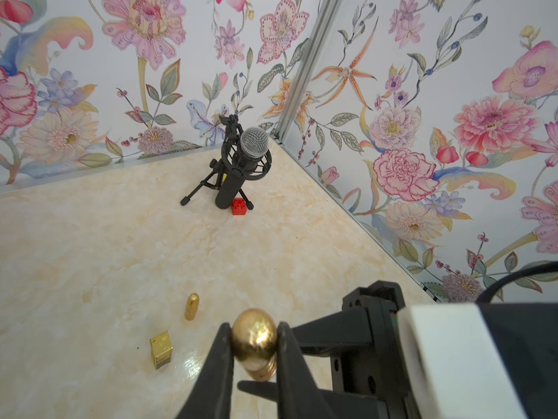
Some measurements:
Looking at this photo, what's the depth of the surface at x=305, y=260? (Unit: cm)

56.3 cm

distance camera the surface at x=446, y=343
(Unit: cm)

7.7 cm

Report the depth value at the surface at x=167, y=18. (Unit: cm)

42.8 cm

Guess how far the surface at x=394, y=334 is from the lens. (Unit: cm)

14.7 cm

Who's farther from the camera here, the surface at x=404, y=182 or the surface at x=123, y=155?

The surface at x=404, y=182

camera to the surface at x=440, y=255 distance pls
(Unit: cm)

67.1 cm

